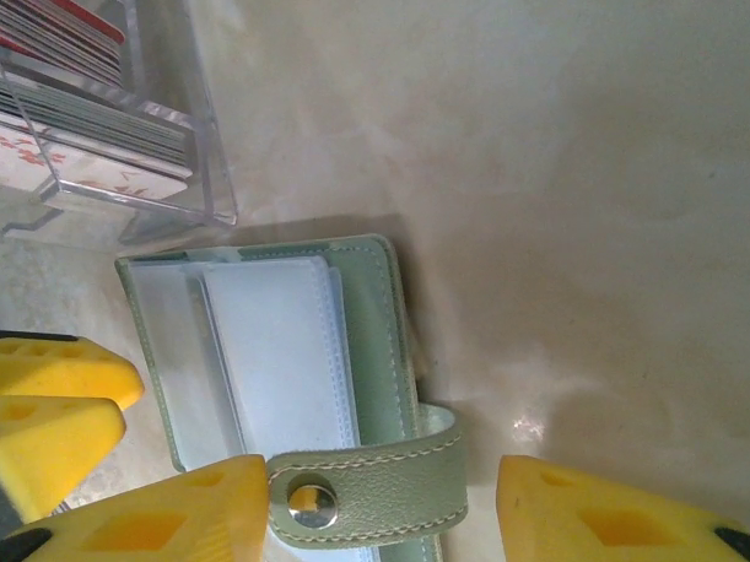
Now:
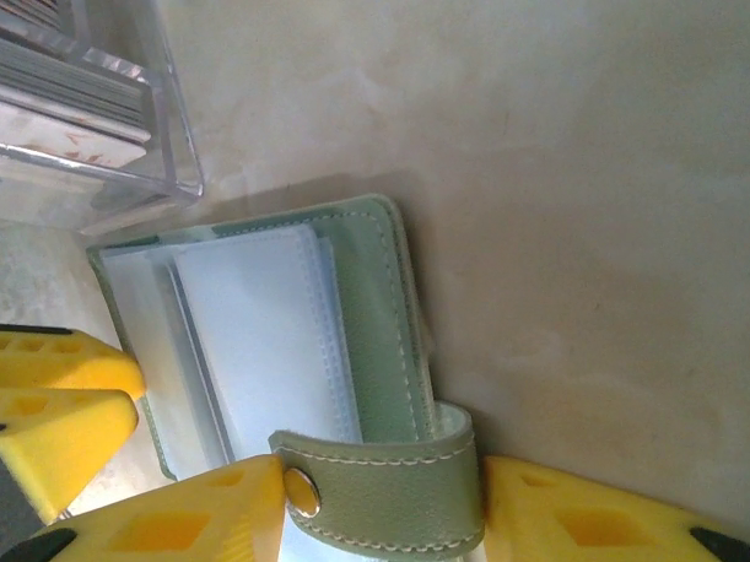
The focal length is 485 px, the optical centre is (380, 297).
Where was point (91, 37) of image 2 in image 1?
[146, 91]
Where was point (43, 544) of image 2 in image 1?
on the gripper
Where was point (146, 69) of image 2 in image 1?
[191, 116]
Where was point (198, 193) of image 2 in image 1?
[232, 222]
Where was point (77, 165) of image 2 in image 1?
[126, 198]
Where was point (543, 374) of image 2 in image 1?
[529, 379]
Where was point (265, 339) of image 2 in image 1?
[292, 351]
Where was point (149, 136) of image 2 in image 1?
[190, 173]
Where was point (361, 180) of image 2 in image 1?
[377, 216]
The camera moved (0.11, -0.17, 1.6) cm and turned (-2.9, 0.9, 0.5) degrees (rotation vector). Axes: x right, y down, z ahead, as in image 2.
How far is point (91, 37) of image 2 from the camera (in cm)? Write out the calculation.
Same point in image 1: (146, 91)
Lens distortion: small
With the camera's turn undone = (146, 91) rotated by (2.9, -0.9, -0.5) degrees = (129, 62)
Shift in x = 129 - 91 = 38 px
Pixels from centre = 129 - 380 = -251 px
Depth = (focal length * move right - pixels from centre * move ahead) / shift = (485 * 0.11 - (-251) * 1.6) / 38 = (53.35 - (-401.6)) / 38 = 454.95 / 38 = 12.0 cm
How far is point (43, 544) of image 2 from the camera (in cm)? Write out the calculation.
Same point in image 1: it moves with the camera, so can't triangulate
Depth by eye: about 6.0 cm
